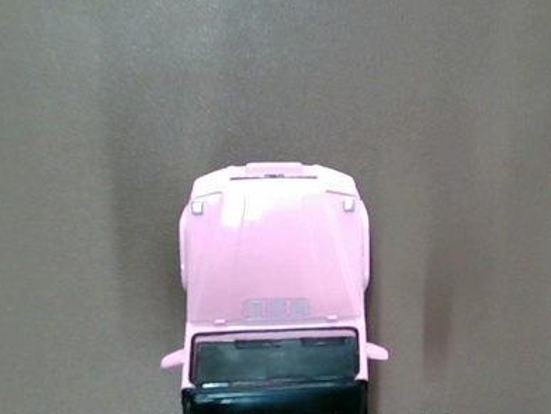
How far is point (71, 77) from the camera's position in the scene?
0.571 feet

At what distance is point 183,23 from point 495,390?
154 millimetres

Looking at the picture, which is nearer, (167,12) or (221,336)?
(221,336)

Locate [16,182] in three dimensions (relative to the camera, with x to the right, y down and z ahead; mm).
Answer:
(-77, -7, 176)

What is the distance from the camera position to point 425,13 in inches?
6.65

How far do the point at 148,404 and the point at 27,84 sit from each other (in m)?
0.105

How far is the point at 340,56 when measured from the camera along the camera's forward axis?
0.171m

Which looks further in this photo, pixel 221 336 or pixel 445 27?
pixel 445 27

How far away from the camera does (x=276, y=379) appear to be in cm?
12.9

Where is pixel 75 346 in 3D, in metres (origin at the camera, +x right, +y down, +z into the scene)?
(-0.062, 0.044, 0.179)

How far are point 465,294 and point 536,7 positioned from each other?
94 mm

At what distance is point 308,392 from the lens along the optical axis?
0.127 m

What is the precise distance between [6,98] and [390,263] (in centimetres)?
12.6

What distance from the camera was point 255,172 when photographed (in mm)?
150

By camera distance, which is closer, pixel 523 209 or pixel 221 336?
pixel 221 336

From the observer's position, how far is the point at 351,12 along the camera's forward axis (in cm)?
17.0

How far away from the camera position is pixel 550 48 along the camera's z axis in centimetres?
16.8

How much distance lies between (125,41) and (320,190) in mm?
77

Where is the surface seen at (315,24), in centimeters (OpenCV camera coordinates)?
(1.2, -5.6, 17.0)

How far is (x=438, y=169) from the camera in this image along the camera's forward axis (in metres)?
0.171

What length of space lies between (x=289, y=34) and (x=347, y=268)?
2.96 inches
